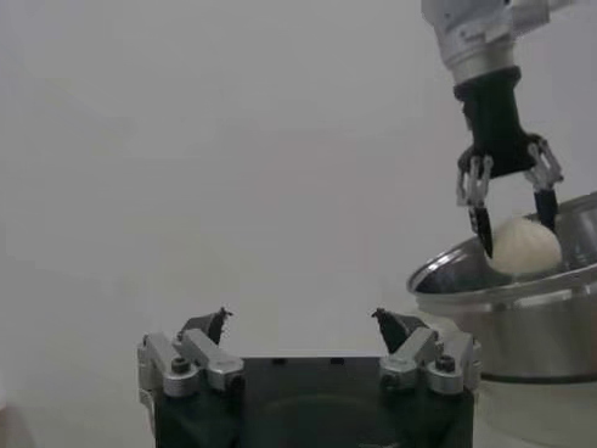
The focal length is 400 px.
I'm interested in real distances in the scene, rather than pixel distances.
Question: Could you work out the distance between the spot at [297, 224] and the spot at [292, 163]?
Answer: approximately 10.3cm

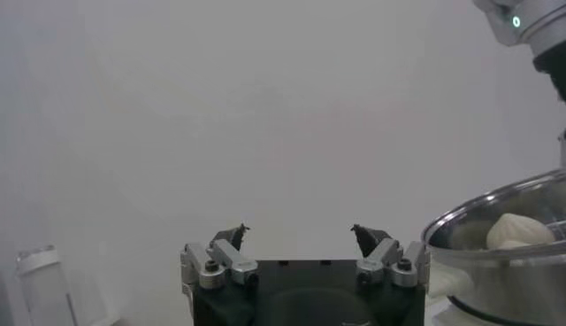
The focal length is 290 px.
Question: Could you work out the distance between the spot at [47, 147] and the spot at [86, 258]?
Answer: approximately 27.5cm

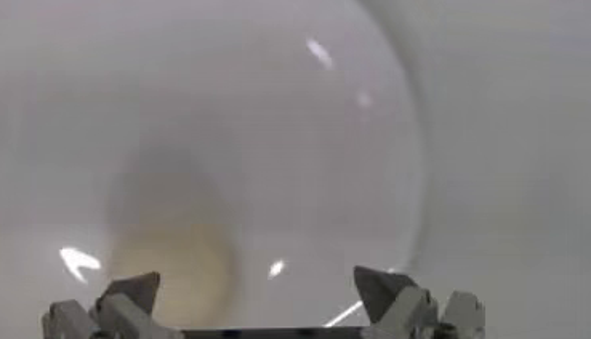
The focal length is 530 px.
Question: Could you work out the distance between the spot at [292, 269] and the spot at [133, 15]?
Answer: approximately 20.0cm

